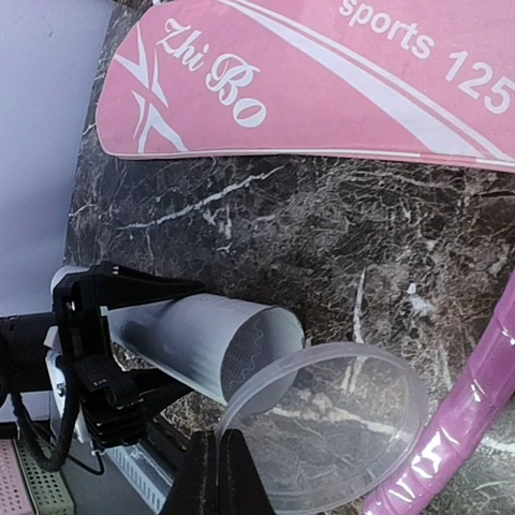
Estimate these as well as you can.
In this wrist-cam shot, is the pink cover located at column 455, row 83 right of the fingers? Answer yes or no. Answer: Yes.
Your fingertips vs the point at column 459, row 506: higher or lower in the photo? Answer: Higher.
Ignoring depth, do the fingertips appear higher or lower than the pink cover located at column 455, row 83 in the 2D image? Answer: Lower.
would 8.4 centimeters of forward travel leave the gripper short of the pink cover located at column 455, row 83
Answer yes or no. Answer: Yes.
